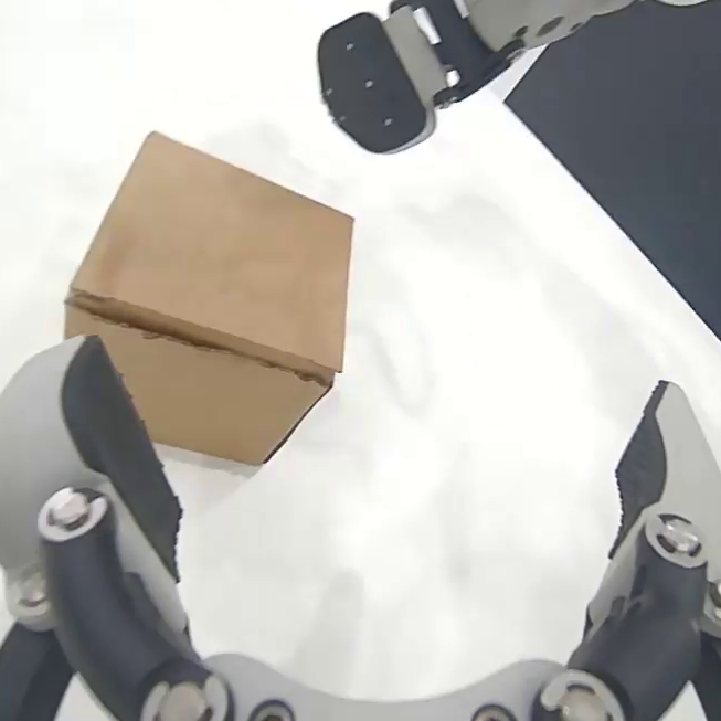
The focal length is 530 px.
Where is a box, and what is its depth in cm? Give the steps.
Pixel: (210, 278)
Edge pixels: (85, 256), (342, 367)
Span in the image = √((342 - 85)² + (367 - 256)²) = 280 px
Actual span ≈ 8.1 cm
Depth = focal length × actual span / span in the image = 530 × 8.1 / 280 = 15.3 cm
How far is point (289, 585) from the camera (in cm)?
21.1
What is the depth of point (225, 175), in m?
0.19
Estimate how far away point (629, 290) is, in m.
0.47
